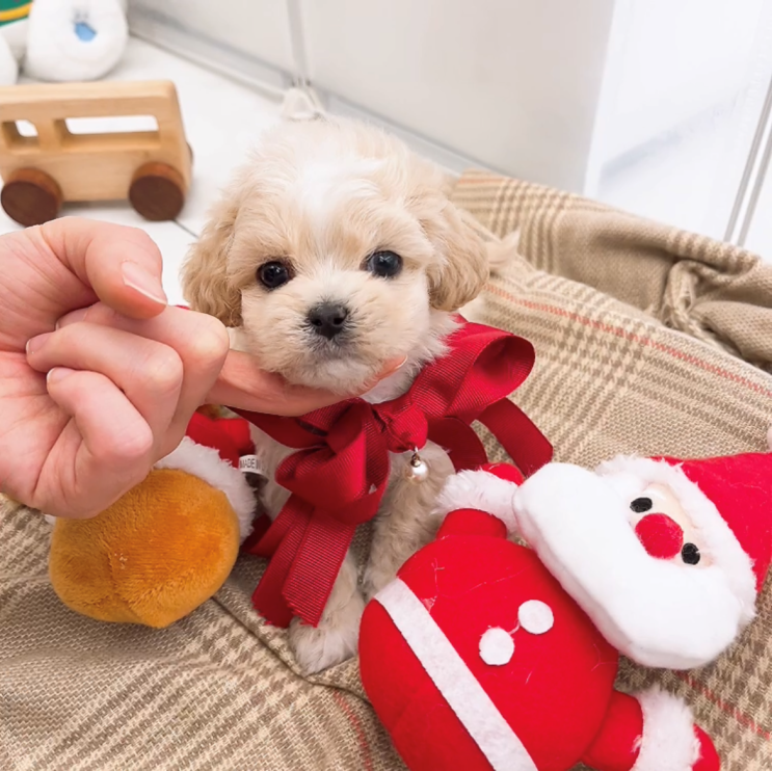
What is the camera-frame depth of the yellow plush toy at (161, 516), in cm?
26.6
